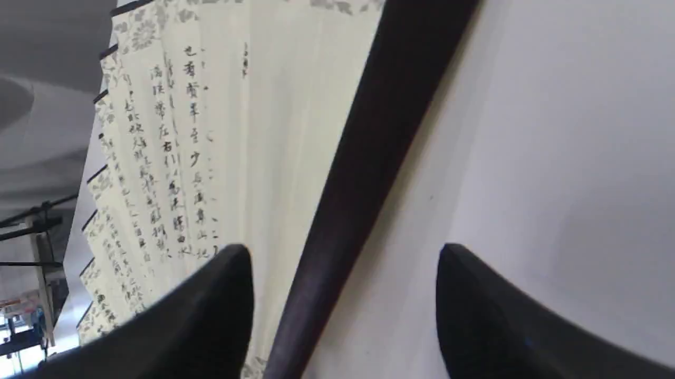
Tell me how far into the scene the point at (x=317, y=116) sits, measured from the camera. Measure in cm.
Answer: Around 17.4 cm.
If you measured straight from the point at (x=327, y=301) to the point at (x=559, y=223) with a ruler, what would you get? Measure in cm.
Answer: Around 10.1 cm.
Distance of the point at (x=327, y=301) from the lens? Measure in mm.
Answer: Around 187 mm.
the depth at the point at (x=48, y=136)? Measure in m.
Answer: Around 2.159 m.
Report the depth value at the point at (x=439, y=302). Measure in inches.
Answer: Around 4.5 in.
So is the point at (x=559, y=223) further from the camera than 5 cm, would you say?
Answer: Yes.
